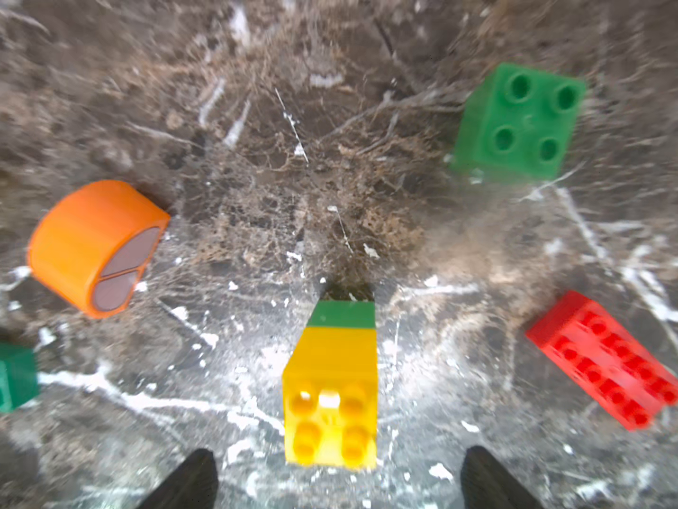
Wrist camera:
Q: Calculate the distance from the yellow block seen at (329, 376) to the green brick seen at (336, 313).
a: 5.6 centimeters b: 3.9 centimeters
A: a
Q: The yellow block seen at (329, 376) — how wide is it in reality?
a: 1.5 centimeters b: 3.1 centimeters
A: b
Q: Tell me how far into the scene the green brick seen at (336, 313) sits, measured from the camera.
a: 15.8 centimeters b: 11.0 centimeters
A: a
